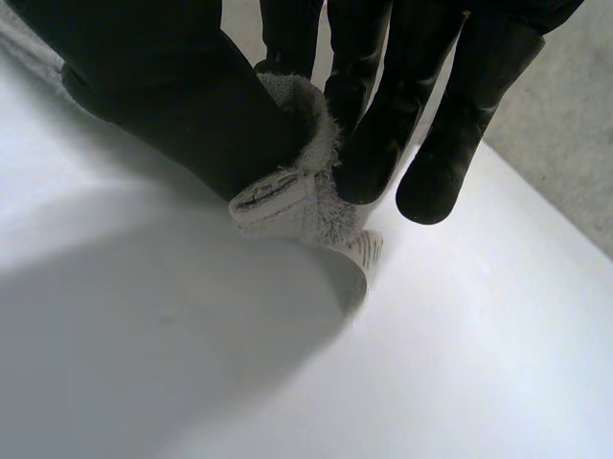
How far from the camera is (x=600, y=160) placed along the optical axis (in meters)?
0.486

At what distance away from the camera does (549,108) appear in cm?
49.9

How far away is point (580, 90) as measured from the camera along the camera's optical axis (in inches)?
18.73

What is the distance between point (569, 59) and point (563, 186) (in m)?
0.164

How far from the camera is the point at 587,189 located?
502mm

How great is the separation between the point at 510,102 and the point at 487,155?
0.082m

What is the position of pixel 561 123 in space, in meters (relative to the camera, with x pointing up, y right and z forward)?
(0.137, 0.344, 0.497)

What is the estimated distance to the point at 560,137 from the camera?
0.501 m

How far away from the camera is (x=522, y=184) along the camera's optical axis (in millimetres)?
520

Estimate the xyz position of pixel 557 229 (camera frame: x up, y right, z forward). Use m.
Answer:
(-0.003, 0.310, 0.456)

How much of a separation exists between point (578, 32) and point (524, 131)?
127 millimetres

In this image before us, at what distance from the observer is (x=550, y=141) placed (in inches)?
20.02

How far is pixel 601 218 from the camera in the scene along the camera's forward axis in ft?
1.647

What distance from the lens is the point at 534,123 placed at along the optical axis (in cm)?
51.3

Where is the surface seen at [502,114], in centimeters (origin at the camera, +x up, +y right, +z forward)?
(15.9, 28.1, 52.9)
